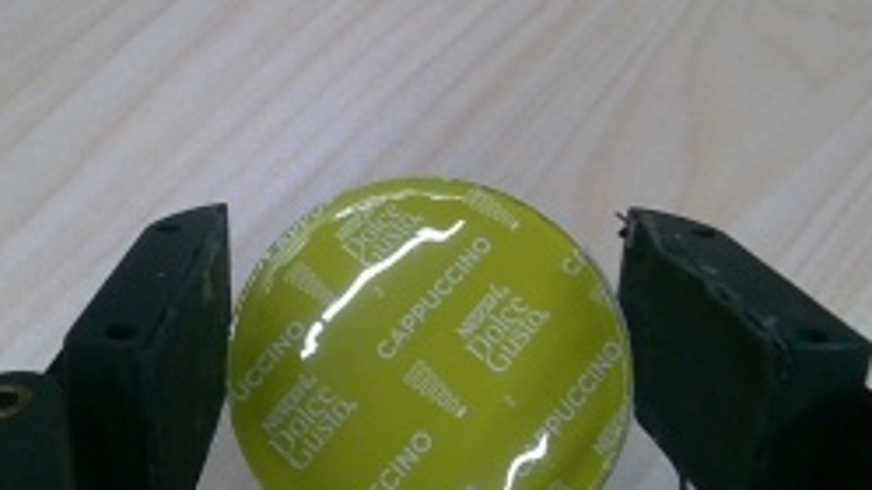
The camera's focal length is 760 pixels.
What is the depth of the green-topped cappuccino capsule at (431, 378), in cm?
8.6
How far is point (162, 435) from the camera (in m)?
0.07
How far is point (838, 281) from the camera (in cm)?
15.1
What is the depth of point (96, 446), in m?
0.07
